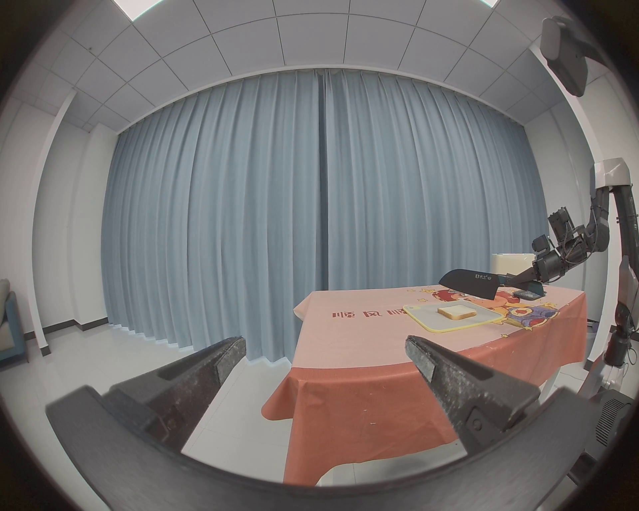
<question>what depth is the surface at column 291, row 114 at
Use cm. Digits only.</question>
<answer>121.1</answer>
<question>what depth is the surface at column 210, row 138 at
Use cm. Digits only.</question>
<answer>120.1</answer>
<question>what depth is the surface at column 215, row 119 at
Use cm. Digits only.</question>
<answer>119.6</answer>
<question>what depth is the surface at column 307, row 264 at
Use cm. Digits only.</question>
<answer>125.0</answer>
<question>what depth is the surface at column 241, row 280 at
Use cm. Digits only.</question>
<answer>126.2</answer>
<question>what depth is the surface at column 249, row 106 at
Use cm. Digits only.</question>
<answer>120.9</answer>
